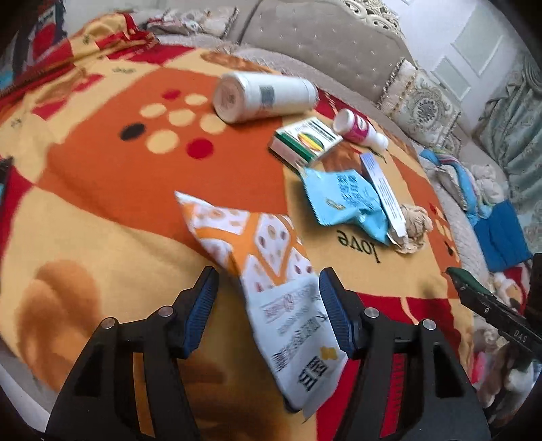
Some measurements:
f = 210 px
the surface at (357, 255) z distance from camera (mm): 189
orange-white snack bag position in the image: (271, 271)
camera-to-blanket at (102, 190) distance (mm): 128
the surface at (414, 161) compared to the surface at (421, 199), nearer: surface at (421, 199)
